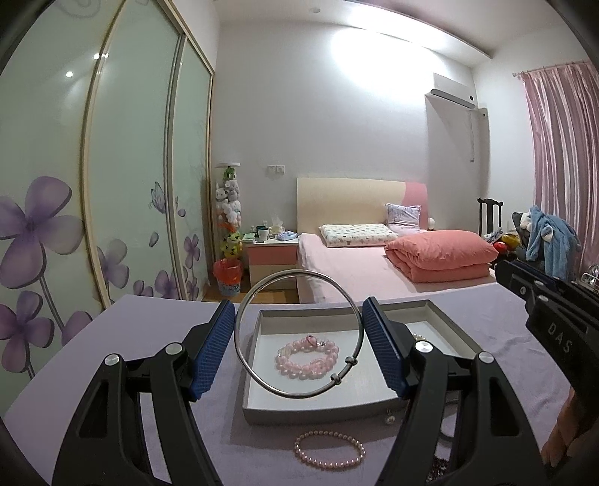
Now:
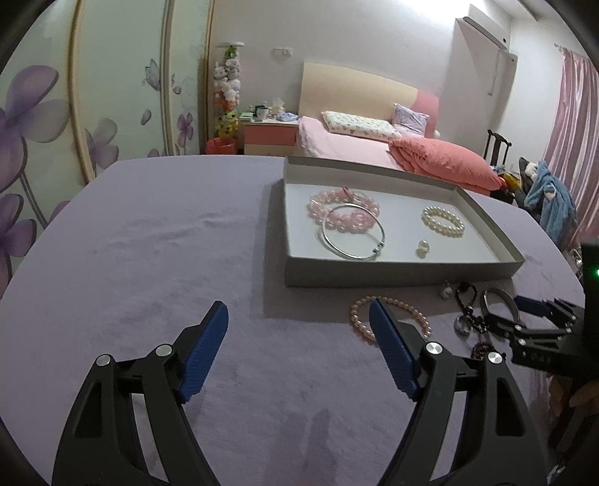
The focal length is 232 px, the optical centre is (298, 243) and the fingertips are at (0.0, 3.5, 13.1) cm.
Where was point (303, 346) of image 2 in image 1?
[255, 463]
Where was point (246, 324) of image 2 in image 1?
[216, 446]
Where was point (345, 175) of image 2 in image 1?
[312, 321]
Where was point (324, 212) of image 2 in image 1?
[287, 364]
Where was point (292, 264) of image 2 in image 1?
[248, 412]
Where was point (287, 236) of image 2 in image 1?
[245, 393]
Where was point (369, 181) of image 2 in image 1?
[335, 322]
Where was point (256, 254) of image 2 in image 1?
[230, 398]
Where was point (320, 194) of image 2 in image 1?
[286, 347]
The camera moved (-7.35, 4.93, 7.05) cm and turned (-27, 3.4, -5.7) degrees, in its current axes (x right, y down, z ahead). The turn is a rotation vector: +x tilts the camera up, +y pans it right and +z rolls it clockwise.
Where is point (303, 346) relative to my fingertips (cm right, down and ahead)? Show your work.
Same point in image 1: (255, 463)
Lens distortion: too large to triangulate
Depth by eye ≈ 15.0 cm
Right of the camera ≈ 0.4 cm
Down from the camera ≈ 7.2 cm
From the fingertips = (right, down, depth) − fingertips = (0.4, 7.2, 15.0) − (0.0, 3.5, 13.1) = (0.4, 3.7, 1.9) cm
Between the fingers? no
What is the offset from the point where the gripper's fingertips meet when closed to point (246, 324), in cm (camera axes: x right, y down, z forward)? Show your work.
Same point in image 1: (216, 446)
Lens distortion: too large to triangulate
Depth by eye ≈ 15.7 cm
Right of the camera ≈ -3.8 cm
Down from the camera ≈ 5.9 cm
From the fingertips = (right, down, depth) − fingertips = (-3.8, 5.9, 15.7) − (0.0, 3.5, 13.1) = (-3.8, 2.4, 2.6) cm
Between the fingers? no
